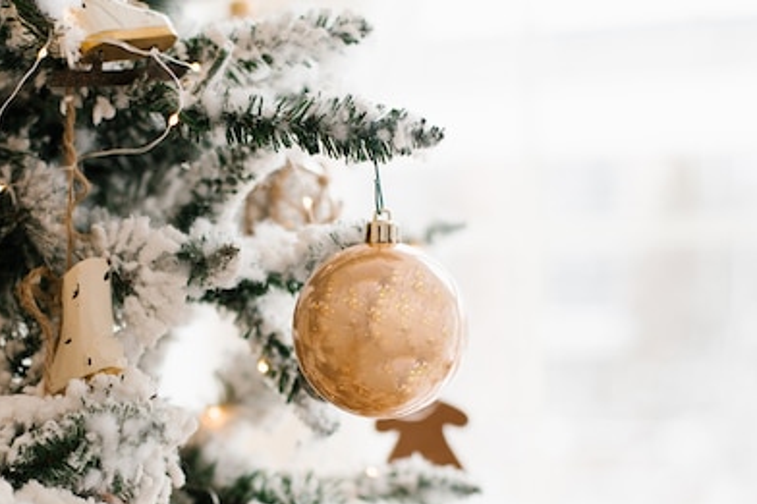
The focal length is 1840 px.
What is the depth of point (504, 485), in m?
1.55
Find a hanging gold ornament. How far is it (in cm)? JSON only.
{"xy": [379, 327], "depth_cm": 85.7}
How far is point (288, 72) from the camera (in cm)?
89.9
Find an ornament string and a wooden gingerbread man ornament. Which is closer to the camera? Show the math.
Ornament string: at (72, 176), depth ≈ 88.4 cm
Wooden gingerbread man ornament: at (425, 433), depth ≈ 115.1 cm
Depths: 88.4 < 115.1
Closer: ornament string
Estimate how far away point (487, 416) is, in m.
1.54
